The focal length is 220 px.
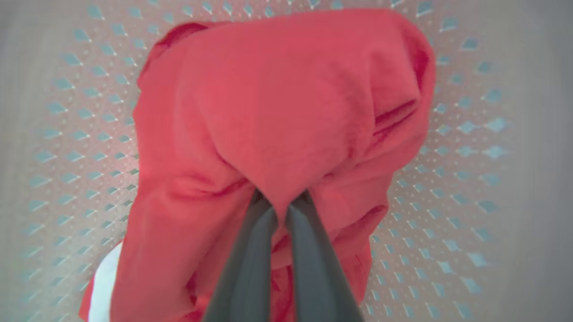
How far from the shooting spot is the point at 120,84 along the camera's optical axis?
144mm

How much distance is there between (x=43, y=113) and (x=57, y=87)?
15 mm

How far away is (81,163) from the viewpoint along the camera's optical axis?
13.6 centimetres

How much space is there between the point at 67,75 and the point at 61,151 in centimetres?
4.4

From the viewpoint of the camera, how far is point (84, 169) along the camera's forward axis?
13.9 centimetres

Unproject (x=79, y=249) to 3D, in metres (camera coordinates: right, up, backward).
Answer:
(-0.142, -0.066, -0.143)

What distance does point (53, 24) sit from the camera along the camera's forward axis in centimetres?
10.0

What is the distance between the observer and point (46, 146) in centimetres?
11.5

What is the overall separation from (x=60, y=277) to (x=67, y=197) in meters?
0.052

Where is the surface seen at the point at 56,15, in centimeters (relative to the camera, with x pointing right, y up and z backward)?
(-11.3, 6.8, -9.9)

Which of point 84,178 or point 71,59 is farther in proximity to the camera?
point 84,178

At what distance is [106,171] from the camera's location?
0.154 m

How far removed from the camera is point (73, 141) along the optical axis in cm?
12.8

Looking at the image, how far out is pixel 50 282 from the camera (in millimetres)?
125

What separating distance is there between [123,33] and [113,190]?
0.366 ft
